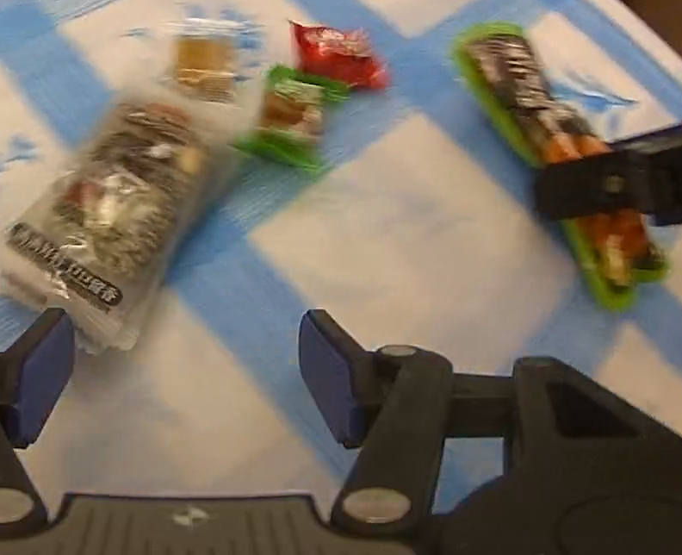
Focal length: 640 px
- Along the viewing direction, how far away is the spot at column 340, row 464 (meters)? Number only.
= 0.173
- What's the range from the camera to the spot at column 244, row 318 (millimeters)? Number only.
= 184
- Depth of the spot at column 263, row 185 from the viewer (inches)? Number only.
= 8.1
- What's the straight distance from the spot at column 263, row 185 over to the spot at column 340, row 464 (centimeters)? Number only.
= 9.2
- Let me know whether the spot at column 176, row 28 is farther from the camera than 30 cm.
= no
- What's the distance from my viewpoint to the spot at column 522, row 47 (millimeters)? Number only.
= 227
